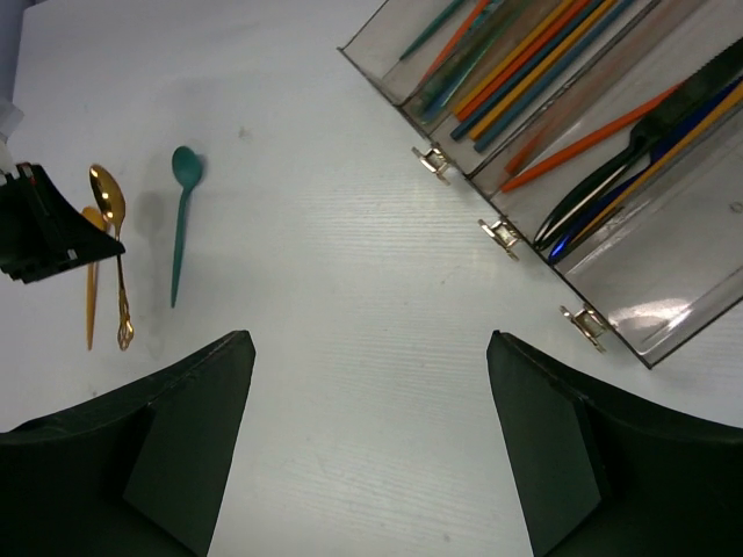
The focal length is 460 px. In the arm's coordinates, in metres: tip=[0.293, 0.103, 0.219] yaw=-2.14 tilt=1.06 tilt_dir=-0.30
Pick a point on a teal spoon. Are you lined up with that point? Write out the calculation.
Teal spoon: pixel (187, 165)
Going straight down, the gripper lands at: (495, 341)
Offset right in the image: about -0.315 m
Offset up in the image: about 0.190 m
Image right, in the arm's axes = (cos(yaw), sin(yaw)) = (cos(-2.14), sin(-2.14)) = (-0.539, -0.842)
Image up, in the arm's axes = (-sin(yaw), cos(yaw)) = (0.842, -0.539)
Move = offset right * image right + offset up * image up = -0.315 * (-0.539, -0.842) + 0.190 * (0.842, -0.539) = (0.330, 0.163) m
Target = tip + move = (0.293, 0.103) + (0.330, 0.163) = (0.623, 0.266) m
Distance to move = sqrt(0.330^2 + 0.163^2) = 0.368 m
Lined up (within 0.02 m)? 0.368 >= 0.02, so no
